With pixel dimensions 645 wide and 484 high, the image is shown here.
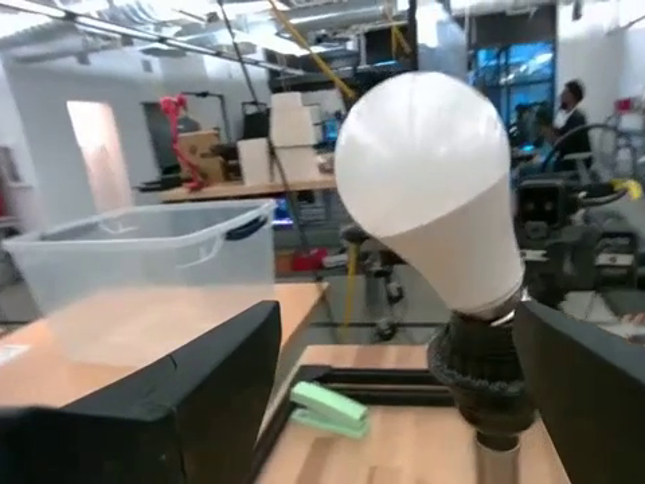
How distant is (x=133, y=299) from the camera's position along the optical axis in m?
0.78

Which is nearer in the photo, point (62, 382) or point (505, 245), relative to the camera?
point (505, 245)

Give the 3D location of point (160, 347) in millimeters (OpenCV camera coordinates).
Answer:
(-284, 187, 796)

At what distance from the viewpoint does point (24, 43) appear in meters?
4.98

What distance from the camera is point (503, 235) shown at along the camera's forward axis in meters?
0.14

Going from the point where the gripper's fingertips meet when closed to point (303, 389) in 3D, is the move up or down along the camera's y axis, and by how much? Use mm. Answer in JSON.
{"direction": "down", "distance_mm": 194}

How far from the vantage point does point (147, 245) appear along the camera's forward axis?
0.71 meters

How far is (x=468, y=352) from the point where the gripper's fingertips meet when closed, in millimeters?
65

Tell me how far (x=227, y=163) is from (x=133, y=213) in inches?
65.43

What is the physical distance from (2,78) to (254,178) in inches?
166.11

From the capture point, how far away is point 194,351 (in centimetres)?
7.7

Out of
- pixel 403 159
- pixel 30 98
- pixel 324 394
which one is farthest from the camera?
pixel 30 98

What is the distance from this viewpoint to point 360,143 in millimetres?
143

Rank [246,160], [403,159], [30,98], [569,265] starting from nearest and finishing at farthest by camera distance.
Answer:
[403,159]
[569,265]
[246,160]
[30,98]

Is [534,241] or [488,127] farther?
[534,241]

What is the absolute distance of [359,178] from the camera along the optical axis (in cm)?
14.3

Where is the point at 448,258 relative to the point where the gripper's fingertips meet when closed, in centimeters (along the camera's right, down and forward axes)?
(2.2, -1.5, 3.4)

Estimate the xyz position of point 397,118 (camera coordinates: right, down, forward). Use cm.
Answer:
(2.4, -3.9, 13.9)

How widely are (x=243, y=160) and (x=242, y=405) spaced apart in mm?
2487

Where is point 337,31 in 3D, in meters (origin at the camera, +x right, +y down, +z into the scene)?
(0.214, -2.756, 5.721)

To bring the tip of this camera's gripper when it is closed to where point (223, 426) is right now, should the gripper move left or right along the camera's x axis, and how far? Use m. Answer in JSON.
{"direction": "left", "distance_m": 0.036}

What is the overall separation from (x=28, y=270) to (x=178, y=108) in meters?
1.85

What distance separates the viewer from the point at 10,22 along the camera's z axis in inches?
184.89

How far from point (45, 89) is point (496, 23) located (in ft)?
17.08

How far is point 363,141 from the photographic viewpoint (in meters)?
0.14

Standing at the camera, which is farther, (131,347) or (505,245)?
(131,347)

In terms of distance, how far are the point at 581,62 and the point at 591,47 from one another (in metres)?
0.18
